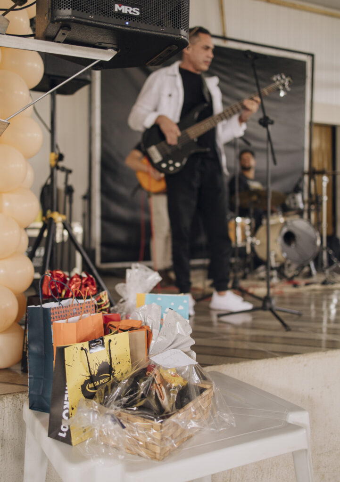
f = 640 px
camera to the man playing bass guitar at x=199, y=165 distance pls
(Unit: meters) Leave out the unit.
3.75
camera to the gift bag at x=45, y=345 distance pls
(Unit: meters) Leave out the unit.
2.08
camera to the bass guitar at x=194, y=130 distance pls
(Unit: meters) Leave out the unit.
3.68
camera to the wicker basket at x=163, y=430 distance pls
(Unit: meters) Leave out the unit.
1.81
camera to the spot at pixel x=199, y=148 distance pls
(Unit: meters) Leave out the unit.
3.66
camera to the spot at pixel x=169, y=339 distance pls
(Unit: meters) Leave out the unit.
2.03
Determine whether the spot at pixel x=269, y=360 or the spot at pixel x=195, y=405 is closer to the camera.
spot at pixel x=195, y=405
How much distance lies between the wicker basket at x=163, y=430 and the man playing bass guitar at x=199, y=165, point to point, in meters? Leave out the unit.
2.18
